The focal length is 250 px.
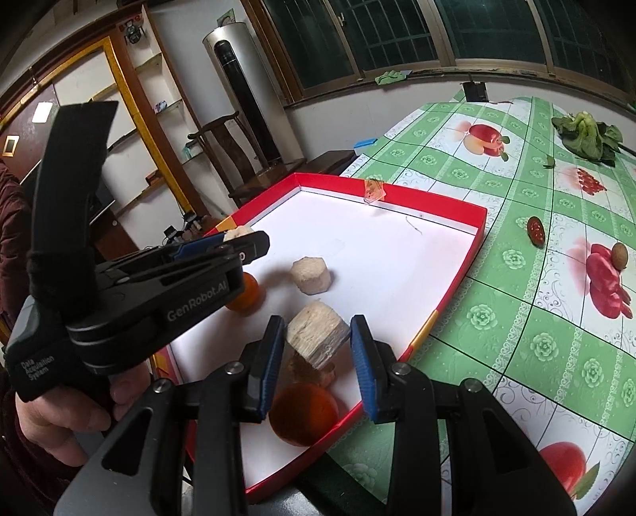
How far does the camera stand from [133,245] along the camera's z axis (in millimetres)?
1515

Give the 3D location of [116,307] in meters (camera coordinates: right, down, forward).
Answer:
(-0.067, 0.015, 0.061)

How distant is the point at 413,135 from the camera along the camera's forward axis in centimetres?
32.9

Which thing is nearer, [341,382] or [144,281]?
[144,281]

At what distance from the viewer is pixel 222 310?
0.660 feet

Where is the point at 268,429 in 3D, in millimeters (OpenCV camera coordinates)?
(-27, 97, 116)

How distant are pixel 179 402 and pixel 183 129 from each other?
2.058 metres

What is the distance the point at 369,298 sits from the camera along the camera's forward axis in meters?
0.167

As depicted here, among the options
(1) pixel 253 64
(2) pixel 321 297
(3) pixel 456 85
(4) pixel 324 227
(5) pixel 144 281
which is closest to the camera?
(5) pixel 144 281

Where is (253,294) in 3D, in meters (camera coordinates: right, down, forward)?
(-0.049, 0.026, 0.186)

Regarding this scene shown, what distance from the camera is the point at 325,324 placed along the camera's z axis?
0.344ft

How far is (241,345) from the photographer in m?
0.168

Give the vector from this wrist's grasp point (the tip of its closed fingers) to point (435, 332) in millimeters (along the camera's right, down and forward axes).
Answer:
(75, 8, 9)

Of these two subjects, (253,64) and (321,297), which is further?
(253,64)

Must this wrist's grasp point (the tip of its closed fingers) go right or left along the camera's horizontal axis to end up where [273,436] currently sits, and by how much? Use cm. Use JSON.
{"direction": "left", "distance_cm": 2.5}

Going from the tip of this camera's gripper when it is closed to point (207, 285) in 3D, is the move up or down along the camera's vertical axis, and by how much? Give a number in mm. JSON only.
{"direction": "up", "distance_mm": 27}

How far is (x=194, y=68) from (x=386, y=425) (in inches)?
87.34

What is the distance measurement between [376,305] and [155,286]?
0.437 feet

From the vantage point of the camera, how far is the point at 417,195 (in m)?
0.207

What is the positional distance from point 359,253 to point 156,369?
18.8 centimetres

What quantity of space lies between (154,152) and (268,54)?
118.2 centimetres

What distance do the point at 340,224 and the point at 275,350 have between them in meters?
0.179

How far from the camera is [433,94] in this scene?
0.989 meters

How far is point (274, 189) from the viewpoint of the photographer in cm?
31.9

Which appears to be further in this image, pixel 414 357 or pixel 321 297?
pixel 321 297

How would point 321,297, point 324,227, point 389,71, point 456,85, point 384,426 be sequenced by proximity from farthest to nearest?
point 389,71 → point 456,85 → point 324,227 → point 321,297 → point 384,426

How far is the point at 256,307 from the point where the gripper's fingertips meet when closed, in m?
0.079
